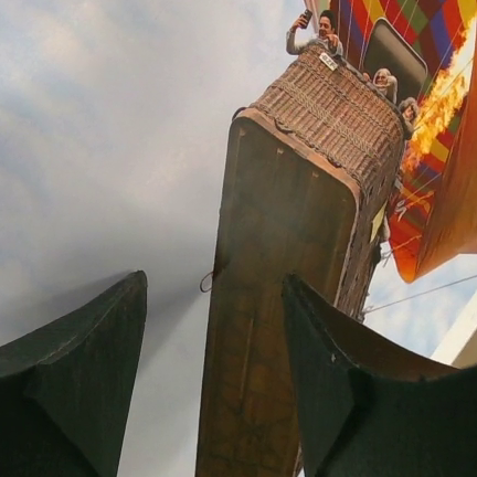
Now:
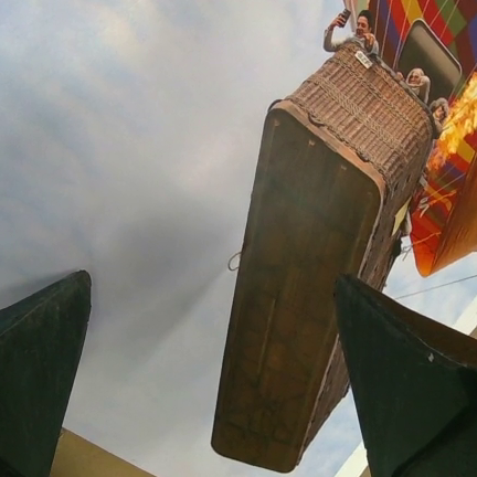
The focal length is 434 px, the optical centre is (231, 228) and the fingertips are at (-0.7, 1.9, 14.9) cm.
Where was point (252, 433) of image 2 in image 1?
[238, 463]
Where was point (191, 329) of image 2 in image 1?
[168, 360]
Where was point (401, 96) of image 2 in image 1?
[369, 98]
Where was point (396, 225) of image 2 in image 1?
[374, 231]
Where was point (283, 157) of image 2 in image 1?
[251, 168]
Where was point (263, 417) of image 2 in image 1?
[249, 445]
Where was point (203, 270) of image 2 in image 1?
[174, 295]
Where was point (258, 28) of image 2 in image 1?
[216, 33]
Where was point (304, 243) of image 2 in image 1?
[279, 257]
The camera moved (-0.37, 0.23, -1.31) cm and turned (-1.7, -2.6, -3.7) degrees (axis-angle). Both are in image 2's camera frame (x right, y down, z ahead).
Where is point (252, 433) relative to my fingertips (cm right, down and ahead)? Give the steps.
In image 1: (238, 463)
Lens distortion: too large to triangulate
Estimated depth ≈ 19.0 cm
Right of the camera = (x − centre x) × depth / focal length = (252 − 231) × 19.0 / 434 = 0.9 cm
Down from the camera = (y − centre y) × depth / focal length = (433 − 228) × 19.0 / 434 = 9.0 cm
From the fingertips = (right, down, depth) − fingertips = (0.9, 9.0, 19.0) − (-0.7, 1.9, 14.9) = (1.6, 7.1, 4.1) cm
Would the fingertips close on that exact spot? no
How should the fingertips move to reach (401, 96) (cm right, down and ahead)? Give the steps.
In image 1: (369, 98)
Lens distortion: small
Without the rotation = (369, 98) rotated by (1.7, 2.6, 3.7) degrees = (401, 92)
Parallax in y = 92 − 96 = -4 px, too small to triangulate
Estimated depth ≈ 18.3 cm
Right of the camera = (x − centre x) × depth / focal length = (401 − 231) × 18.3 / 434 = 7.2 cm
Down from the camera = (y − centre y) × depth / focal length = (96 − 228) × 18.3 / 434 = -5.6 cm
From the fingertips = (right, down, depth) − fingertips = (7.2, -5.6, 18.3) − (-0.7, 1.9, 14.9) = (7.9, -7.5, 3.4) cm
Would the fingertips close on that exact spot? no
